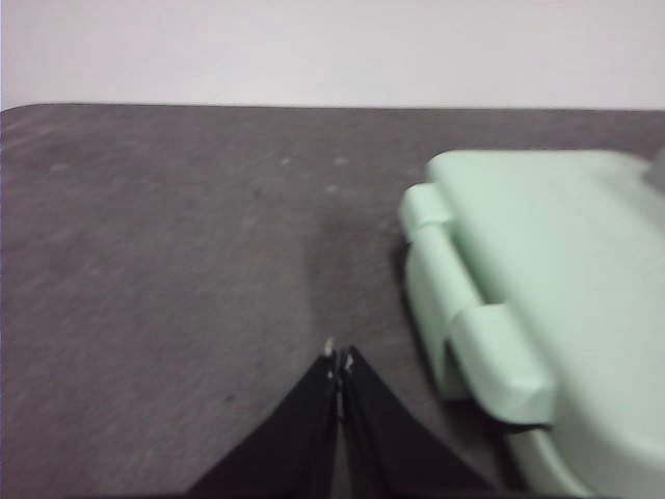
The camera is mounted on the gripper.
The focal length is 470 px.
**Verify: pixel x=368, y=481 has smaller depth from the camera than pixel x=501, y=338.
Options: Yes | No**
Yes

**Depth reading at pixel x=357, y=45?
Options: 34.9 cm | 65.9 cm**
65.9 cm

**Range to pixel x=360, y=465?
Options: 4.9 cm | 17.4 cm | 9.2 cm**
9.2 cm

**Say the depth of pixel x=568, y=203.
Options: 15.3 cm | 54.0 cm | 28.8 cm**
28.8 cm

